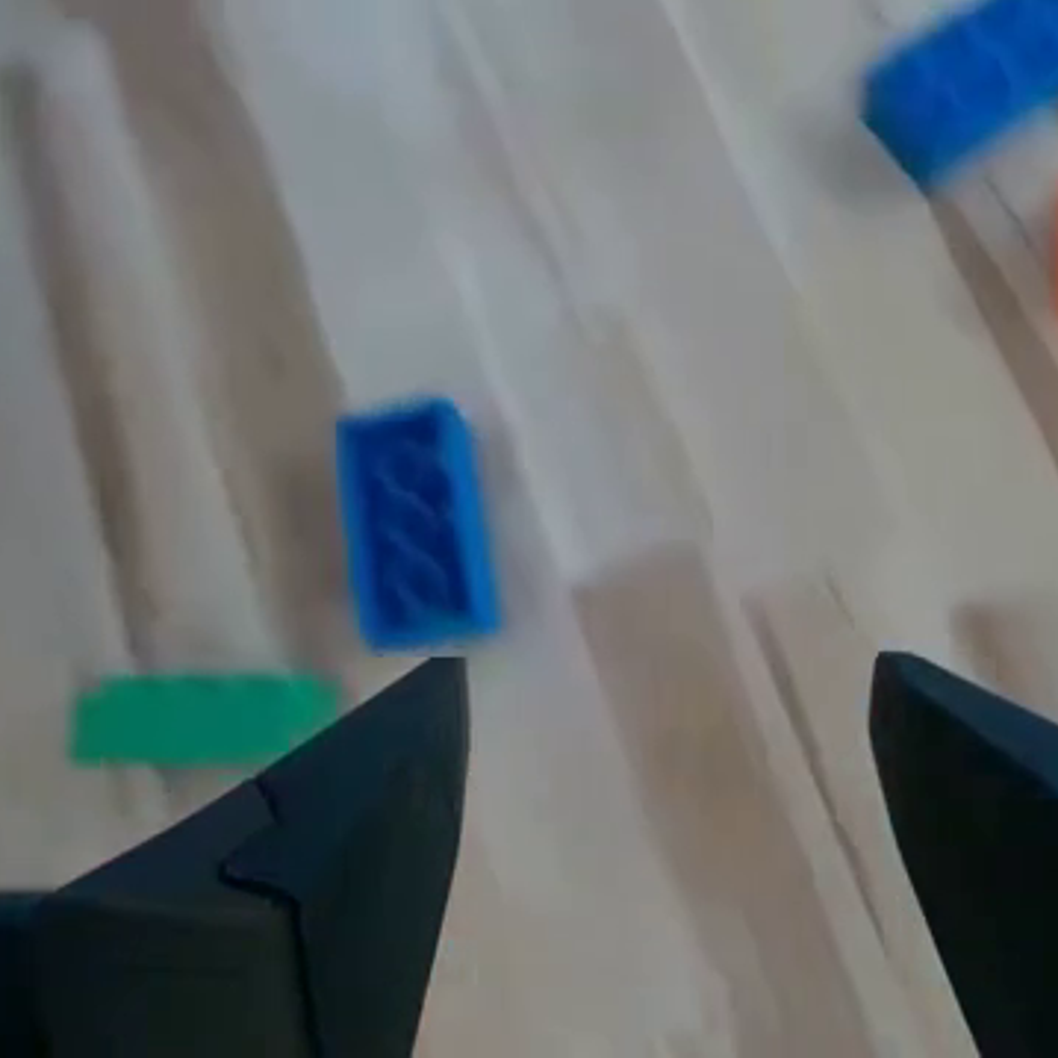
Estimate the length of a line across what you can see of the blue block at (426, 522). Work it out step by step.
Physical span ~ 3.6 cm
Endpoints: (347, 535), (481, 514)
Span in the image = sqrt((481 - 347)**2 + (535 - 514)**2) = 136 px
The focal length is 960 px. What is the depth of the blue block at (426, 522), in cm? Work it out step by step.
Depth = focal length * physical span / span in the image = 960 * 3.6 / 136 = 25.4 cm
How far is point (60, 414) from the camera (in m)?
0.307
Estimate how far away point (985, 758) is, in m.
0.080
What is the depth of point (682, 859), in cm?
25.3
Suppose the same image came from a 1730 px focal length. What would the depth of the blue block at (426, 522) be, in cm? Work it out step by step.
Depth = focal length * physical span / span in the image = 1730 * 3.6 / 136 = 45.8 cm
